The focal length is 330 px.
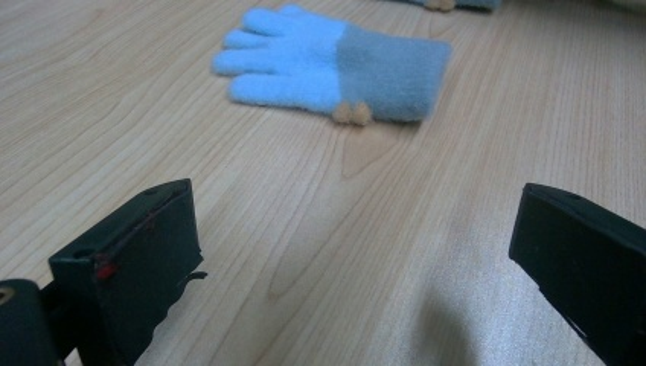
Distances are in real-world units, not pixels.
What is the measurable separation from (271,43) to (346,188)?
0.103 m

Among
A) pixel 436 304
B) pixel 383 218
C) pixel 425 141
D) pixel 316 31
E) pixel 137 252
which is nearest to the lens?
pixel 137 252

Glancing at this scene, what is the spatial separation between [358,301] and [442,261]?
1.37 inches

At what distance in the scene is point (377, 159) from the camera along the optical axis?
15.1cm

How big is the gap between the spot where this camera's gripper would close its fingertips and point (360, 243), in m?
0.021

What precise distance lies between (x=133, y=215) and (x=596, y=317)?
0.095 meters

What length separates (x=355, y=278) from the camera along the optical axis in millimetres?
118

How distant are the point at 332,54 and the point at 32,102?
164 mm

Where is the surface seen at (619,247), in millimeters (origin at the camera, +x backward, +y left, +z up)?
(-58, -53, -11)

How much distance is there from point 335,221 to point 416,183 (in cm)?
4.0

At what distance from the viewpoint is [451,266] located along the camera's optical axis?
12.1 cm

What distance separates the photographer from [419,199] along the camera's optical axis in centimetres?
13.8

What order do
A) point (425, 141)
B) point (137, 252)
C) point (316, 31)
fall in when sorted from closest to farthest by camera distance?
1. point (137, 252)
2. point (425, 141)
3. point (316, 31)

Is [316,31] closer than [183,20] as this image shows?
Yes

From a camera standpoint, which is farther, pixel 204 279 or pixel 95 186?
pixel 95 186

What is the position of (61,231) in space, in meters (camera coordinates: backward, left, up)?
(-0.130, 0.104, -0.019)

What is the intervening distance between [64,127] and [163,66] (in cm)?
6.3

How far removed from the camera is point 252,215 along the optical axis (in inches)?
5.28

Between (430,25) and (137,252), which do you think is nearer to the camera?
(137,252)

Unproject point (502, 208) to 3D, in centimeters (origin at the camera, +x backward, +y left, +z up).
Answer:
(-13.6, -7.4, -1.0)

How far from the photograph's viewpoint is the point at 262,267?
12.1 cm

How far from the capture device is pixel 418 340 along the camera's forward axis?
0.347 feet

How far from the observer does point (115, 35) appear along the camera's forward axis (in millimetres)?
217

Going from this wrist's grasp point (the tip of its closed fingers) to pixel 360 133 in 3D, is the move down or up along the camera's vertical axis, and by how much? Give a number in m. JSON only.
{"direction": "up", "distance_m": 0.032}

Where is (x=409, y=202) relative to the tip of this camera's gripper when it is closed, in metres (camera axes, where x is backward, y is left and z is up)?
(-0.024, -0.026, 0.000)

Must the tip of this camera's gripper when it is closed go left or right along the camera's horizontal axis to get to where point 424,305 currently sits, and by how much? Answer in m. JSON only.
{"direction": "right", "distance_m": 0.025}

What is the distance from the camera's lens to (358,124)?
0.539 feet
